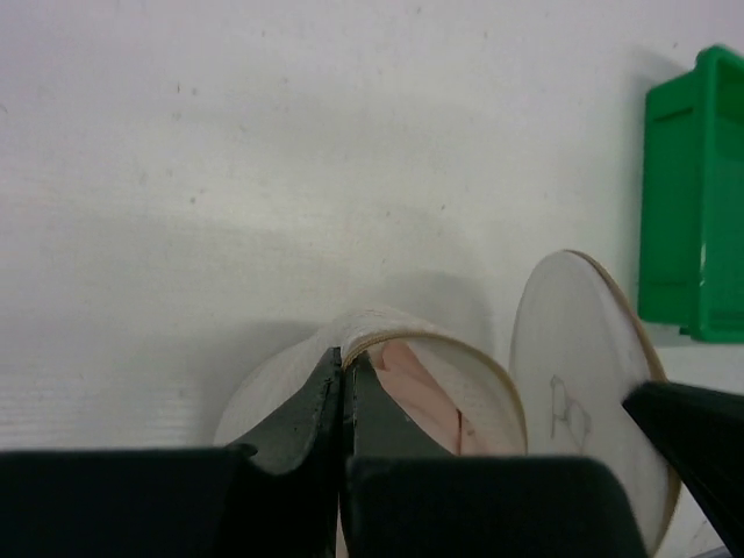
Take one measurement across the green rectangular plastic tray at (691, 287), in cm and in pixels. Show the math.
Real size: about 22.0 cm
Edge pixels: (691, 71), (691, 334)
Apparent size = 334 - 71 = 263 px
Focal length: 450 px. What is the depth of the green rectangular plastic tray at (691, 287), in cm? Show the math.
Depth = focal length * real size / apparent size = 450 * 22.0 / 263 = 37.6 cm
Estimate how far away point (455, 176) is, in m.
0.318
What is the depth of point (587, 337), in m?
0.196
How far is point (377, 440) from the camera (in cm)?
7.9
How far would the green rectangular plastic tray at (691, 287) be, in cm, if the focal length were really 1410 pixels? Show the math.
Depth = focal length * real size / apparent size = 1410 * 22.0 / 263 = 117.9 cm
